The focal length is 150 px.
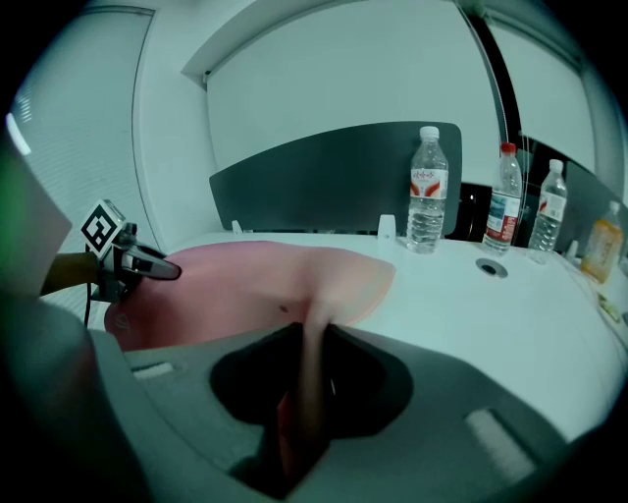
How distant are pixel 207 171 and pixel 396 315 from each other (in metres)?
1.036

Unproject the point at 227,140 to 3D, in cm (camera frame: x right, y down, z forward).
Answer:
(-45.0, -56.6, 59.7)

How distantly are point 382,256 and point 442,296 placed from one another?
0.129 metres

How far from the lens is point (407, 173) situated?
0.830 feet

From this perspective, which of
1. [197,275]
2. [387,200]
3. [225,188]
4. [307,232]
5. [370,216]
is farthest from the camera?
[225,188]

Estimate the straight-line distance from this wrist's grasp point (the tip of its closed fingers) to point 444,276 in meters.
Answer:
0.230

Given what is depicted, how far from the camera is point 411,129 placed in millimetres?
208

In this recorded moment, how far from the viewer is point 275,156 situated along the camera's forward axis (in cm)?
35.3

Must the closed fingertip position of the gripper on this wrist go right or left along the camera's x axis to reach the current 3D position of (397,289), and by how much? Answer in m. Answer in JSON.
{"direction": "right", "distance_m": 0.124}

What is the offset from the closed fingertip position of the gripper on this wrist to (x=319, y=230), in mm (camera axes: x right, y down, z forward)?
(21, -109, 307)

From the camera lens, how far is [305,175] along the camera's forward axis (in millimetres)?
347

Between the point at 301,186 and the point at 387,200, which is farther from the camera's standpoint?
the point at 301,186

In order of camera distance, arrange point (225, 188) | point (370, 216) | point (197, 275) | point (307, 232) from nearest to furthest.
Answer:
point (197, 275) → point (370, 216) → point (307, 232) → point (225, 188)

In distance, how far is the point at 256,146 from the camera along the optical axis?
556 millimetres

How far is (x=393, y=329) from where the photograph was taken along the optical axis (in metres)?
0.135

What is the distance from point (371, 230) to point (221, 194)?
0.562m

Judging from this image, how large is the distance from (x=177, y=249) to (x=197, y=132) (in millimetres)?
661

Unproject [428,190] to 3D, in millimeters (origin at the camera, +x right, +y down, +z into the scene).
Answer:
(186, -99, 197)

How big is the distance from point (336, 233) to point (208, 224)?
0.766 meters

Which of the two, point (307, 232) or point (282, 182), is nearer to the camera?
point (282, 182)

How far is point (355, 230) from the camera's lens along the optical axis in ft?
1.200

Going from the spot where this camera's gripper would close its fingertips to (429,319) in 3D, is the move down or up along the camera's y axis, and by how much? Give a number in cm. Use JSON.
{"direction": "down", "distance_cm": 2.7}

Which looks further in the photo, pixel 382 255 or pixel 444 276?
pixel 382 255

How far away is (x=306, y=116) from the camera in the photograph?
0.426 metres

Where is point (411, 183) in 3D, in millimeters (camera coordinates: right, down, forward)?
(173, -120, 223)

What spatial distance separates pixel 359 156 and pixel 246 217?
423 millimetres

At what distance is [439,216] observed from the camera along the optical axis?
21.1cm
